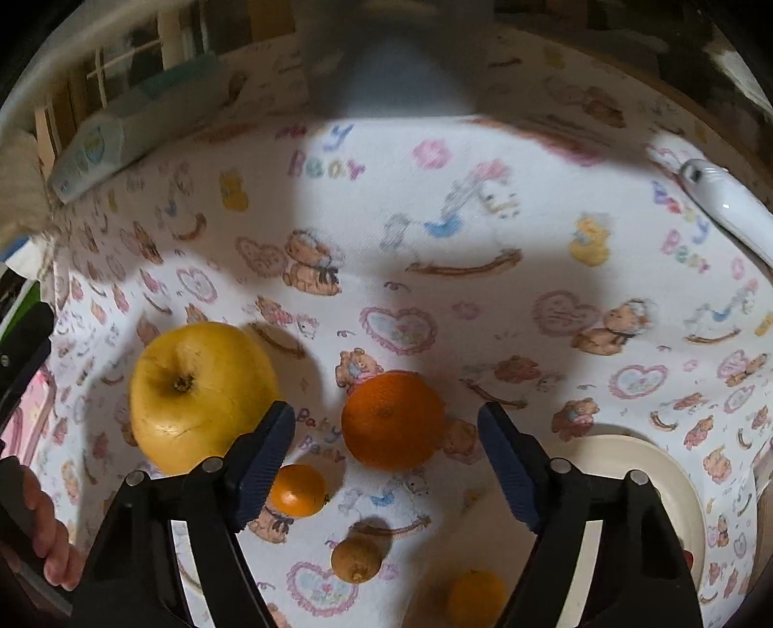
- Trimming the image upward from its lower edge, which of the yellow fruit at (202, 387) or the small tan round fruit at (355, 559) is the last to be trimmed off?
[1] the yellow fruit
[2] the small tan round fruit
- [1]
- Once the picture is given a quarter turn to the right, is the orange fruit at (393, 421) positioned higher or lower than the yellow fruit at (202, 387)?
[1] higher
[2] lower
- [2]
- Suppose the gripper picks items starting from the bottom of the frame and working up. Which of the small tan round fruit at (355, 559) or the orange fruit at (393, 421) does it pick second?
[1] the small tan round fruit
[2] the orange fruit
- [2]
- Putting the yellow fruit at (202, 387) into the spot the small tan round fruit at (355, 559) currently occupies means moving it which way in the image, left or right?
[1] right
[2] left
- [1]
